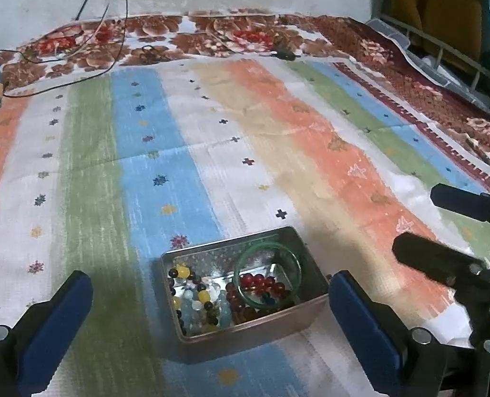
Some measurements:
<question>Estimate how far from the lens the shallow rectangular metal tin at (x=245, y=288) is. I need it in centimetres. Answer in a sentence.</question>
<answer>The distance between the lens and the shallow rectangular metal tin at (x=245, y=288) is 31.3 centimetres.</answer>
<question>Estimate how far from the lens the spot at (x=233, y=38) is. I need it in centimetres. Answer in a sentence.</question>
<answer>The distance between the lens and the spot at (x=233, y=38) is 88.4 centimetres.</answer>
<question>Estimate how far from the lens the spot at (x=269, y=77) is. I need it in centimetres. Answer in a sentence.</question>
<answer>The distance between the lens and the spot at (x=269, y=77) is 72.7 centimetres.</answer>
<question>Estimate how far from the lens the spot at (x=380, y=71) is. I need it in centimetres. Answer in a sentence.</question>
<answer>The distance between the lens and the spot at (x=380, y=71) is 96.0 centimetres.</answer>
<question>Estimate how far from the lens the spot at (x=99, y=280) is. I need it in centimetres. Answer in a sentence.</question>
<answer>The distance between the lens and the spot at (x=99, y=280) is 28.7 centimetres.</answer>
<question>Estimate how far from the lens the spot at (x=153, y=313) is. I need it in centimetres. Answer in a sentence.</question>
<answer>The distance between the lens and the spot at (x=153, y=313) is 27.4 centimetres.</answer>
